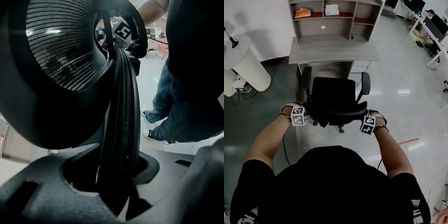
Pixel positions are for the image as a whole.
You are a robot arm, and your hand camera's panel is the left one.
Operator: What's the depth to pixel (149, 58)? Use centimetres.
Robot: 212.8 cm.
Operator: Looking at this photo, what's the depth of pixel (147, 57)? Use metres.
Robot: Somewhere near 2.170 m.
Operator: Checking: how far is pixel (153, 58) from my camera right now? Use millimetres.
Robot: Close to 2085 mm.
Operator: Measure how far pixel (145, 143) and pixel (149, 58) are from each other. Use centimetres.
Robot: Around 317.8 cm, point to point.
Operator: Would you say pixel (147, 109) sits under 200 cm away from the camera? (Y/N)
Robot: Y
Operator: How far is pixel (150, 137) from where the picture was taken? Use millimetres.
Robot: 826 mm or so.
